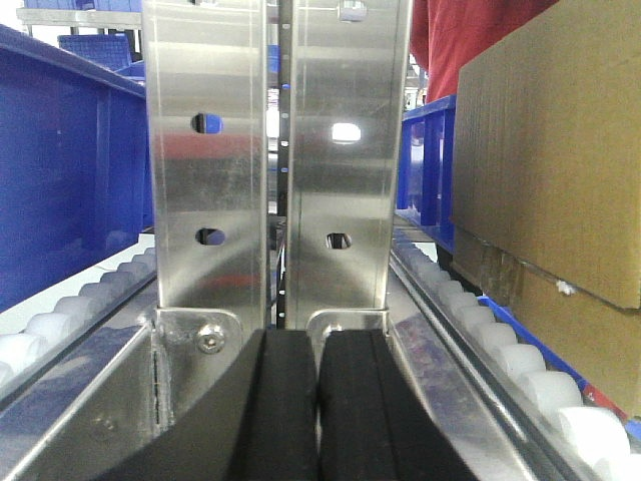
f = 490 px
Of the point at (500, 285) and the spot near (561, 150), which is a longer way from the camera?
point at (500, 285)

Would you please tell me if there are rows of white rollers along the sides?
Yes, there are white rollers along both the left and right sides.

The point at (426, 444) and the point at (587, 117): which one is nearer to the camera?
point at (426, 444)

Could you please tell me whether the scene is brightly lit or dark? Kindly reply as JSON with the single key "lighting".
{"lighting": "brightly lit"}

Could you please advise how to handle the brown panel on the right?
Grip gently and avoid bending it.

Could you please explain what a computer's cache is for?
A cache keeps frequently used data close at hand so that it can be accessed more quickly.

